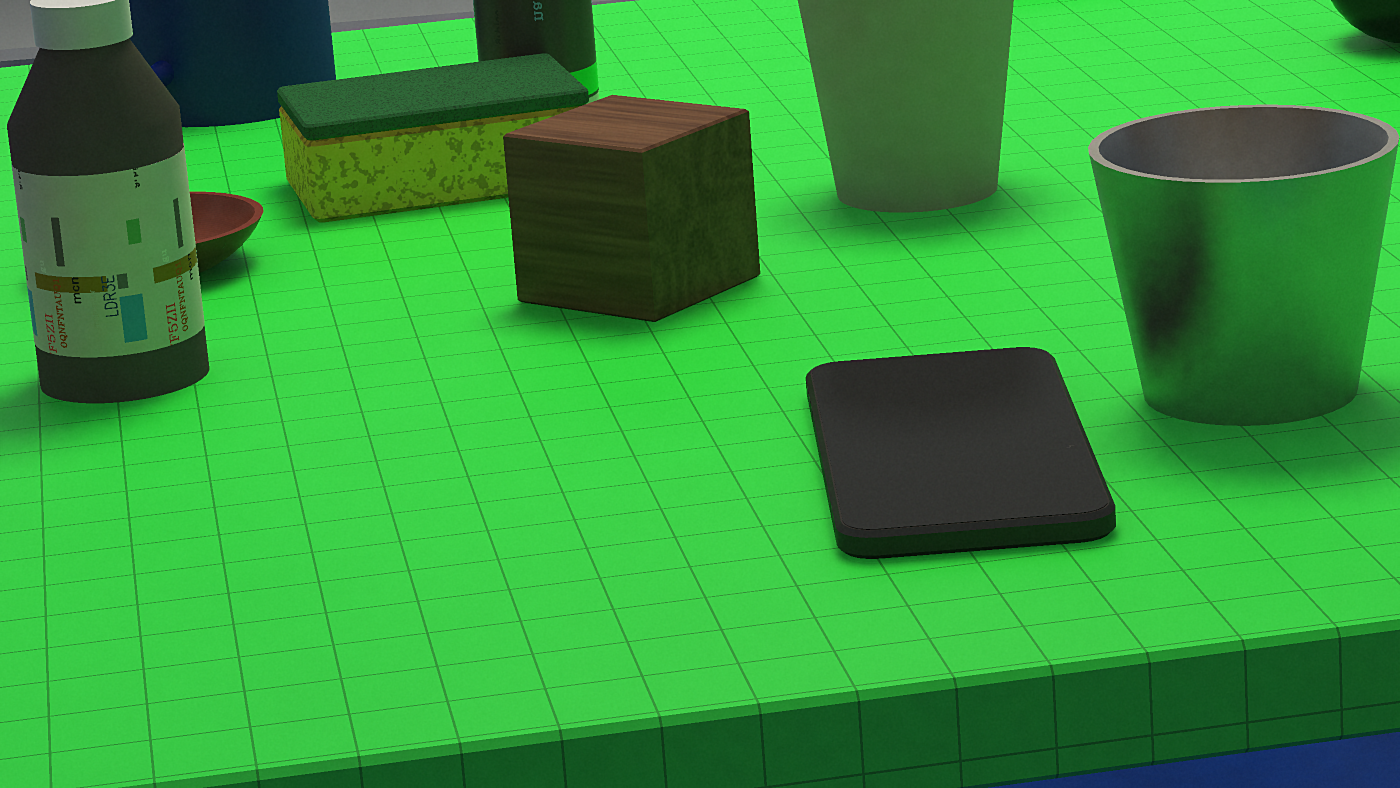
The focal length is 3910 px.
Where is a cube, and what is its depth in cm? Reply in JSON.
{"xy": [632, 206], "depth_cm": 124.4}
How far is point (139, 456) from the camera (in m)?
1.159
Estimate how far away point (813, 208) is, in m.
1.373
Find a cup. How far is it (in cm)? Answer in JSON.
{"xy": [1247, 254], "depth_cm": 108.8}
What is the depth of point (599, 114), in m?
1.284
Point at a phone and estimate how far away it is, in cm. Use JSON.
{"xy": [955, 454], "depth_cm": 108.2}
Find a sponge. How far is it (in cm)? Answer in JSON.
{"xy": [415, 133], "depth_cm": 140.0}
